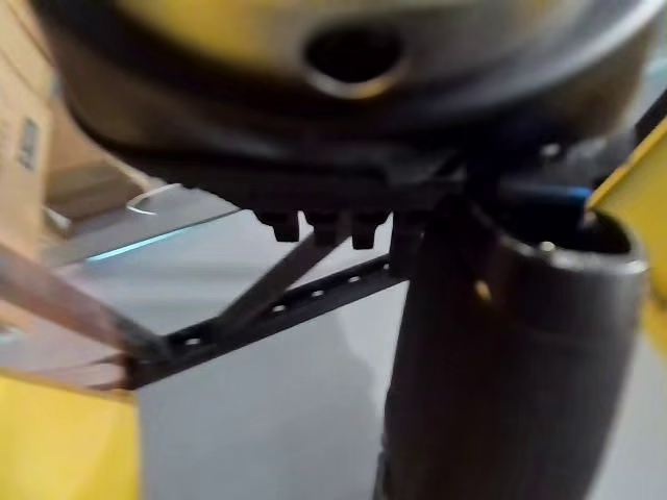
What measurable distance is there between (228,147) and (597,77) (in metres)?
0.054

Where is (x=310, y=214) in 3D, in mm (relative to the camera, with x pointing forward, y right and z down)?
(89, -11, -15)

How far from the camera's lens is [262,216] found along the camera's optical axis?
97 mm

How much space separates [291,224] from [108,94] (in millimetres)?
65

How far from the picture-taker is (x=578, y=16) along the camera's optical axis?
1.43 inches

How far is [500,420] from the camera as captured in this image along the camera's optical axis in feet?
0.171

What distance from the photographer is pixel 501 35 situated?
3.9cm

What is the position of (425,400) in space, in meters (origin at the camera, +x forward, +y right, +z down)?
(0.062, 0.016, 0.027)

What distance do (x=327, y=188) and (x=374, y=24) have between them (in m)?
0.027

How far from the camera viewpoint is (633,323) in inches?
1.72

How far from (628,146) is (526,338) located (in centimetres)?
3.4

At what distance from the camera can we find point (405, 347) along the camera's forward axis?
6.8cm

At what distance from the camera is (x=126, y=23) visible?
3.9 centimetres

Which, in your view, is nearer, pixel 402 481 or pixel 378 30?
pixel 378 30

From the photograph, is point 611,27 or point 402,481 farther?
point 402,481

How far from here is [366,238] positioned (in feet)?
0.367

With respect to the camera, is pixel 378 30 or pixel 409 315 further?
pixel 409 315

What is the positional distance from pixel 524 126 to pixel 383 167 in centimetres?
2.2

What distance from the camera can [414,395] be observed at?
6.4 centimetres

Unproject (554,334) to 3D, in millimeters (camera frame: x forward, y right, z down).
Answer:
(45, 30, 10)
